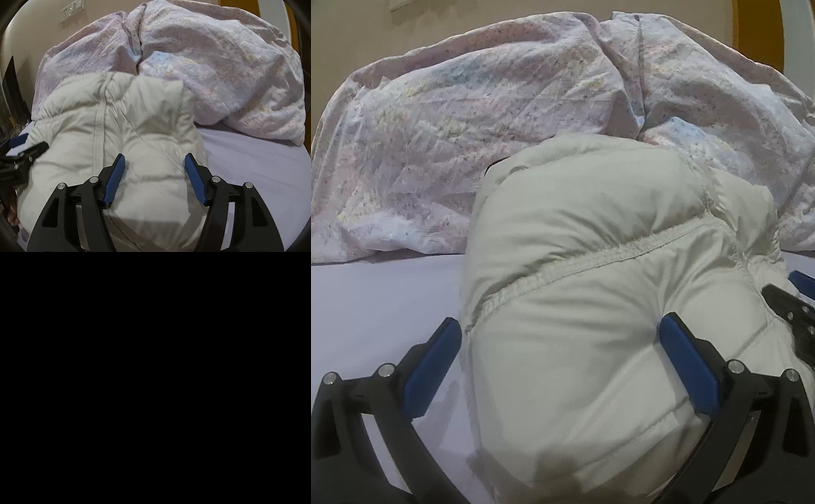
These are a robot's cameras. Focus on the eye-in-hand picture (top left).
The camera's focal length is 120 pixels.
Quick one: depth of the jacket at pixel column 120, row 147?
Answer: 12.4 centimetres
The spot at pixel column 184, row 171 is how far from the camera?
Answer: 10.7 centimetres
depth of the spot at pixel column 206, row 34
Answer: 16.9 centimetres
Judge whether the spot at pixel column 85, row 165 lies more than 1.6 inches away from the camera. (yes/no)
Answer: yes
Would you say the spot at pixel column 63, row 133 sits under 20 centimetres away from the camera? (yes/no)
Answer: yes
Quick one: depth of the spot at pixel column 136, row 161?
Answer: 11.2 centimetres
